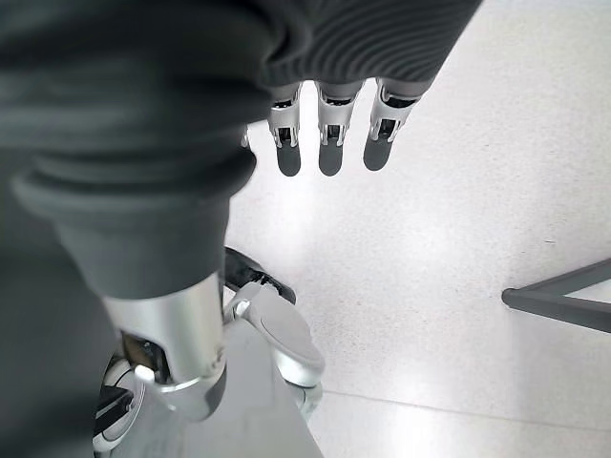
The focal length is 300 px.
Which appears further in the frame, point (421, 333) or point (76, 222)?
point (421, 333)

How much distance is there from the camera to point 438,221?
0.603 m

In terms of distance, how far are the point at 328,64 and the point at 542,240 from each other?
0.706 m

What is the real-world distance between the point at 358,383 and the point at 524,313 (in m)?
0.348

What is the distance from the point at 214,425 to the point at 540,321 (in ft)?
2.159

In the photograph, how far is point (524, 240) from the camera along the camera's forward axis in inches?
23.28

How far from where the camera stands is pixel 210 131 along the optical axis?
0.052 m

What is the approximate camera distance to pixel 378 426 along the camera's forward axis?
0.584 m

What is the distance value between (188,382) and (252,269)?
19.65 inches

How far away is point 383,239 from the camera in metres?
0.608

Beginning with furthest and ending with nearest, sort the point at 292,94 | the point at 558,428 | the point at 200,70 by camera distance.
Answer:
the point at 558,428, the point at 292,94, the point at 200,70

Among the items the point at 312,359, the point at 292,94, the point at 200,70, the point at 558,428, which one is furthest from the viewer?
the point at 558,428

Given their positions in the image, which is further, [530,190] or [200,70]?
[530,190]

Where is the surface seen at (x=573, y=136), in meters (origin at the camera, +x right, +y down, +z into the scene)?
(0.566, -0.214, 0.599)

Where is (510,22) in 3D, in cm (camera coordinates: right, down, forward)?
(45.7, -46.1, 62.1)

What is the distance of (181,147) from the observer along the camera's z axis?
0.166ft

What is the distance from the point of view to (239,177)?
6.2 centimetres

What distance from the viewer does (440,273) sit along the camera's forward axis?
0.596m

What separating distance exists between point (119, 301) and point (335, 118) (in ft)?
0.442

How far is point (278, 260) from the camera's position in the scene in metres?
0.618

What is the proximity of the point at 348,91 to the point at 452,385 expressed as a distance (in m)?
0.631

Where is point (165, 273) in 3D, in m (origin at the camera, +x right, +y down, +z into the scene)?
(-0.026, 0.006, 0.063)
